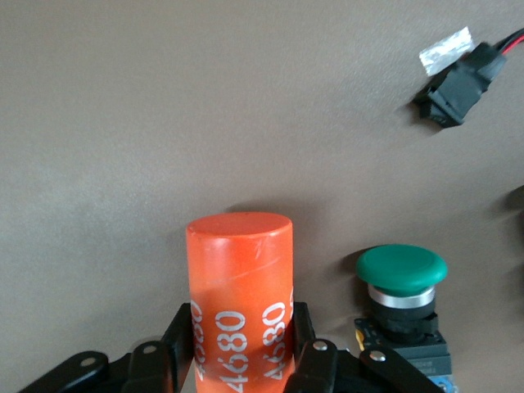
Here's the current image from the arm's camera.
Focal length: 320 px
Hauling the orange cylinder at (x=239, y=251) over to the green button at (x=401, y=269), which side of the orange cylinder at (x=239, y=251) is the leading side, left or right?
right
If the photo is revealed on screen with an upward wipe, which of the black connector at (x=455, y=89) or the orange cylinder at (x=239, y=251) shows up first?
the orange cylinder
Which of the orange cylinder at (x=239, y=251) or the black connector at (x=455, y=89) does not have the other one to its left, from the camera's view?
the orange cylinder
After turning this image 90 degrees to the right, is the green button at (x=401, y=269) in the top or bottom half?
bottom
